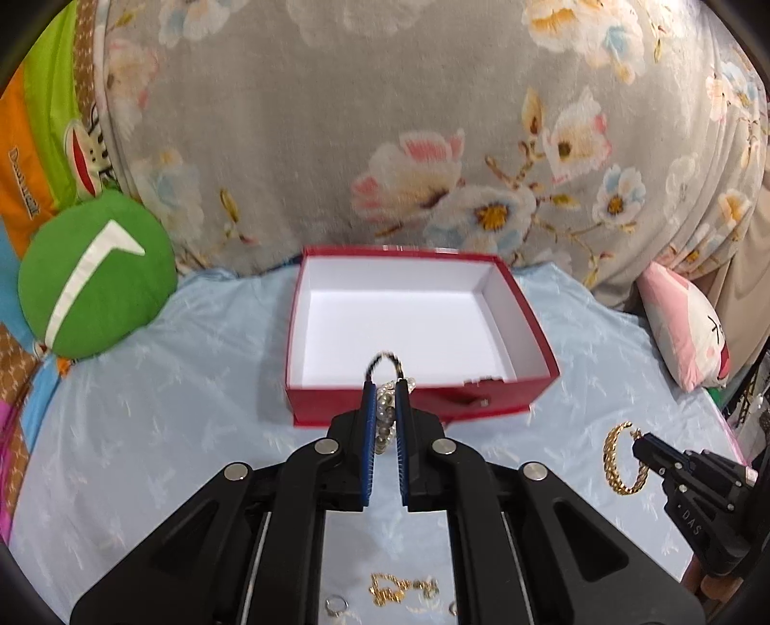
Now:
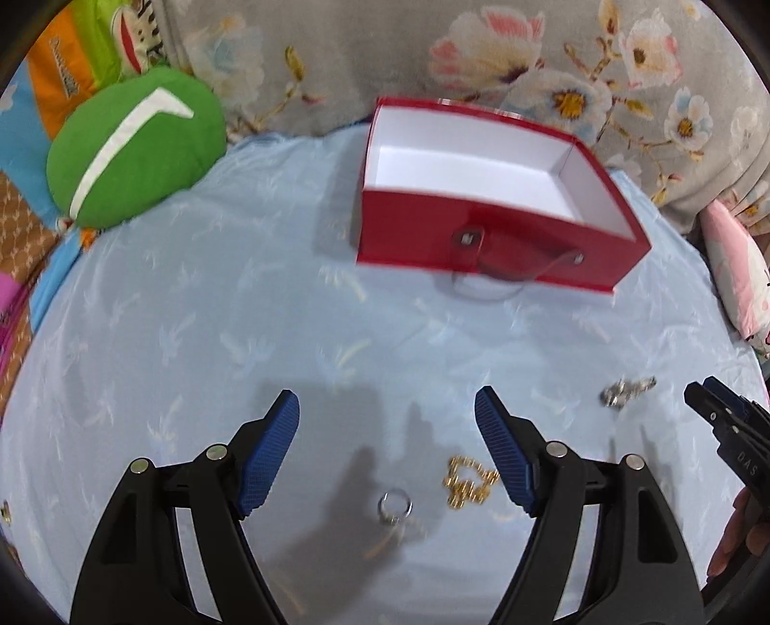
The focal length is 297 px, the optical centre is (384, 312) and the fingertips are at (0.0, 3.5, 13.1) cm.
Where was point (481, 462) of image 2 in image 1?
[395, 576]
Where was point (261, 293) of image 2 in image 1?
[221, 452]
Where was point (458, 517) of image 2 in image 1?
[384, 610]
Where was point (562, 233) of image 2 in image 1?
[468, 390]
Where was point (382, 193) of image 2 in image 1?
[308, 391]
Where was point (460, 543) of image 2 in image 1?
out of view
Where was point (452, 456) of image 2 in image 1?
[373, 572]
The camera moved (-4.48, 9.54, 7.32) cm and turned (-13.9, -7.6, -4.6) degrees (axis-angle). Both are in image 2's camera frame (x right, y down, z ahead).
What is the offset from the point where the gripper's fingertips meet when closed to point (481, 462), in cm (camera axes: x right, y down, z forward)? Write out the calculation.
Match in image 1: (395, 576)
Lens distortion: too large to triangulate
Depth ≈ 18.2 cm
Right of the camera ≈ 6.8 cm
Down from the camera ≈ 10.6 cm
From the fingertips = (right, down, depth) - fingertips = (6.8, 10.6, 18.2) - (0.0, 3.5, 13.1) = (6.8, 7.1, 5.1) cm
Between the fingers? no
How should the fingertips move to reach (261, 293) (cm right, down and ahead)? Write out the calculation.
Match in image 1: (221, 452)
Lens distortion: too large to triangulate
Depth ≈ 26.1 cm
Right of the camera ≈ -11.6 cm
Down from the camera ≈ -1.8 cm
From the fingertips = (right, down, depth) - fingertips = (-11.6, -1.8, 26.1) - (0.0, 3.5, 13.1) = (-11.6, -5.3, 13.0) cm
Between the fingers? no
